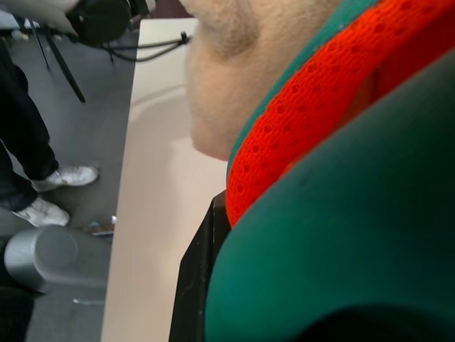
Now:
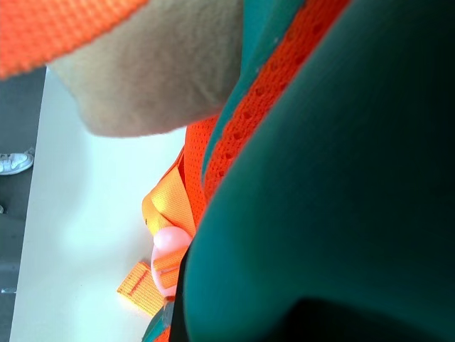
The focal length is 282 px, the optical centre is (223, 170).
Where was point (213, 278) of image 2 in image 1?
out of view
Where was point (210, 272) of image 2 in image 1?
out of view
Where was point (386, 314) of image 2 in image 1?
on the gripper
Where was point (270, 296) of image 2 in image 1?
out of view
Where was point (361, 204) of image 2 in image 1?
out of view
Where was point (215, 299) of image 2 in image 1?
out of view
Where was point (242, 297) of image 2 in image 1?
out of view
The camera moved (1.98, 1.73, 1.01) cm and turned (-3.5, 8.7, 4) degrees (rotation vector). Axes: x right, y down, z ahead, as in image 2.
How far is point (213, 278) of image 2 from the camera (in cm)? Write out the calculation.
Match in image 1: out of view, so can't triangulate
Estimated depth ≈ 6.5 cm
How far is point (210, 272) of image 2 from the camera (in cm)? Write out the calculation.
Match in image 1: out of view, so can't triangulate
Estimated depth ≈ 6.5 cm
